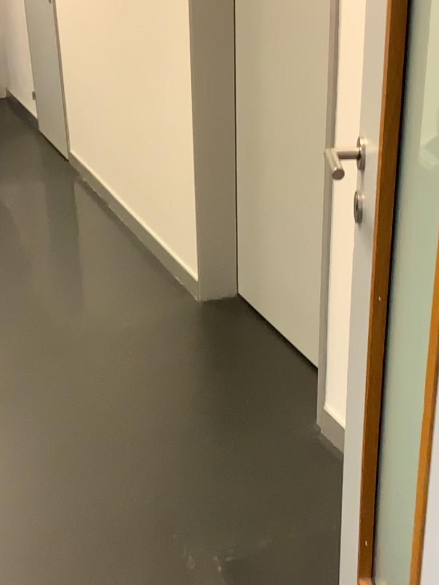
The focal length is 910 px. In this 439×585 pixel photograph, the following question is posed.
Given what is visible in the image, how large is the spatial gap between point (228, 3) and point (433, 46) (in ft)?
7.02

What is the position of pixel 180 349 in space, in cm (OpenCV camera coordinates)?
(-13, 20, 312)

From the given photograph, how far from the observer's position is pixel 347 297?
156cm

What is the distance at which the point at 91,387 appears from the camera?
286 cm

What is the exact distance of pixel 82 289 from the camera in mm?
3640

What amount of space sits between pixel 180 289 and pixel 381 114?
2.38m

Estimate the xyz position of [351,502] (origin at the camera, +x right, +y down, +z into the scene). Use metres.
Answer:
(0.24, 0.38, 1.62)

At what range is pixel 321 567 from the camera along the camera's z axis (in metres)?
2.06

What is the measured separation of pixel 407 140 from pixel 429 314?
0.33 metres

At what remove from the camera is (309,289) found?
2.95 meters

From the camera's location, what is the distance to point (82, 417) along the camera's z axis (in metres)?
2.69

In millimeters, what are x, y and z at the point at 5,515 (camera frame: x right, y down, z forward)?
(-542, 569, 2248)

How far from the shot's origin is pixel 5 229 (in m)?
4.36

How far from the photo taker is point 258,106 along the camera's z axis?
306cm

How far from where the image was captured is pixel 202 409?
2.73 meters
